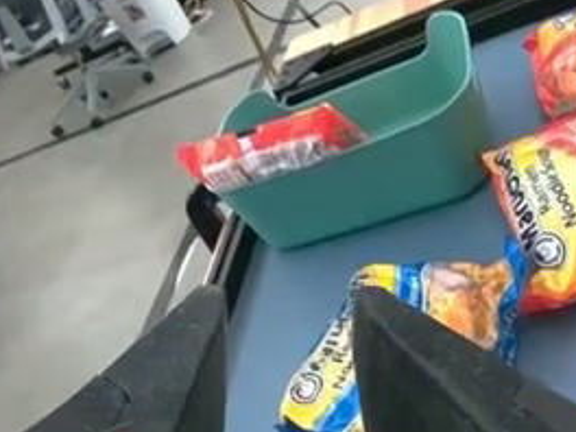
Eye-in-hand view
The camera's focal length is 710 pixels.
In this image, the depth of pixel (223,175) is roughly 0.48 m.
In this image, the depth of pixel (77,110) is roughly 4.00 m.
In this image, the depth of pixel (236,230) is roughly 0.58 m.
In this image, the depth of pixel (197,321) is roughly 0.09 m.
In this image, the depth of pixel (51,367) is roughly 2.21 m.
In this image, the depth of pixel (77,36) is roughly 3.56 m.
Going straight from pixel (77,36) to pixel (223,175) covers 3.38 m.
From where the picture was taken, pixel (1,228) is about 3.28 m away.
